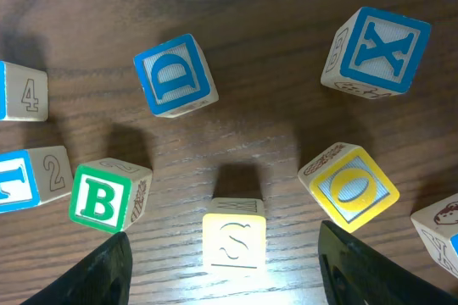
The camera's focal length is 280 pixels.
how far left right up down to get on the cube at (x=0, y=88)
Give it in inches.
4.3 inches to the left; 1.7 inches up
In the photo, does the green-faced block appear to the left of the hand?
yes
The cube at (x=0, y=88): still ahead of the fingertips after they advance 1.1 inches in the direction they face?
yes
